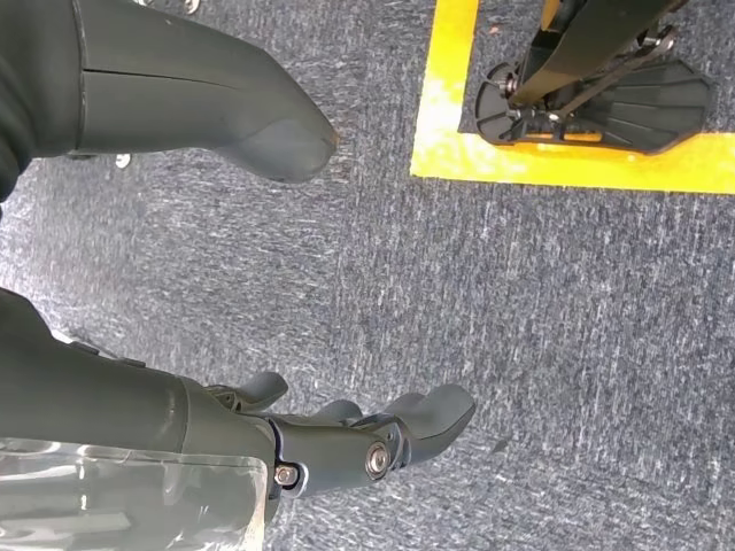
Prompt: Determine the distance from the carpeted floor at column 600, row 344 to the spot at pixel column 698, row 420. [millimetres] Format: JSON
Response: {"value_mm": 118}

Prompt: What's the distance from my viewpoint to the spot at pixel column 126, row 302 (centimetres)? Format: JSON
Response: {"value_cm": 105.3}

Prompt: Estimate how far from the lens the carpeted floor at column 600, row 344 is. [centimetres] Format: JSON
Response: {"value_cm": 58.0}

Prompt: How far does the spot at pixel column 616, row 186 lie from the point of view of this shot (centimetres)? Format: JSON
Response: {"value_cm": 58.0}

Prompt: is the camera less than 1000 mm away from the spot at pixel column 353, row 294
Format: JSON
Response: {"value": true}

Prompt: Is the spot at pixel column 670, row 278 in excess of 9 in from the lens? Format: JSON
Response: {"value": true}

